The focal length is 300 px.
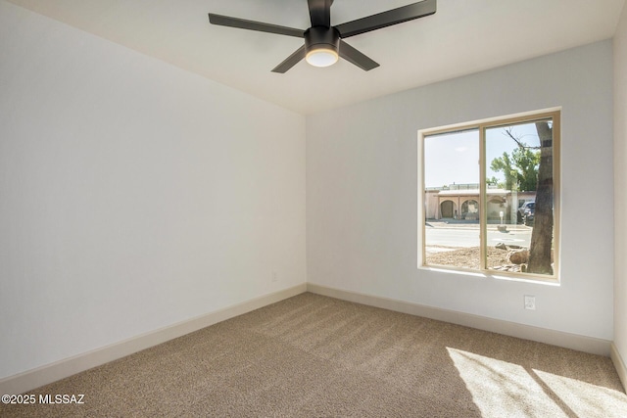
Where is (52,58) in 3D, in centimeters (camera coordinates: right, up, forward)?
(-196, 113, 227)

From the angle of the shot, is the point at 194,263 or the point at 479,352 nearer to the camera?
the point at 479,352

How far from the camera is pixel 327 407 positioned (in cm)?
194

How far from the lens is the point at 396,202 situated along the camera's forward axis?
3.71 m

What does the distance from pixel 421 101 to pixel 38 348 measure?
416 cm

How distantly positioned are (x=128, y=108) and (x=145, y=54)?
0.54 metres

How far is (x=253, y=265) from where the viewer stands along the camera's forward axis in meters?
3.82

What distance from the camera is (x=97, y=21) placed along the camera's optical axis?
2.29 meters

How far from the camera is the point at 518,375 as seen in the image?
228 cm

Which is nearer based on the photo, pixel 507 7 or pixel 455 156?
pixel 507 7

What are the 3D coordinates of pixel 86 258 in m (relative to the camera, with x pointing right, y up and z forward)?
(-1.82, -0.40, 2.43)

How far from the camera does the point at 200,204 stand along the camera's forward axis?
325 cm

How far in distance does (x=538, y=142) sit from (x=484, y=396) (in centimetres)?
236

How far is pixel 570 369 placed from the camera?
234 cm

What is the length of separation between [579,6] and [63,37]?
3772 mm

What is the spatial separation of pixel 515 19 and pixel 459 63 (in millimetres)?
679

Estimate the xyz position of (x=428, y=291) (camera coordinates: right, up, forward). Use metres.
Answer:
(1.32, -0.94, 3.47)

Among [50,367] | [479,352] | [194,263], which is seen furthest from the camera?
[194,263]

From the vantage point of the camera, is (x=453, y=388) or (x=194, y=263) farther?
(x=194, y=263)

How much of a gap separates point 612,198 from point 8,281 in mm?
4635

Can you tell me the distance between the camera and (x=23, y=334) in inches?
83.6

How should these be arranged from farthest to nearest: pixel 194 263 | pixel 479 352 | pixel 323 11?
pixel 194 263 > pixel 479 352 > pixel 323 11

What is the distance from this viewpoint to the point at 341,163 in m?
4.21
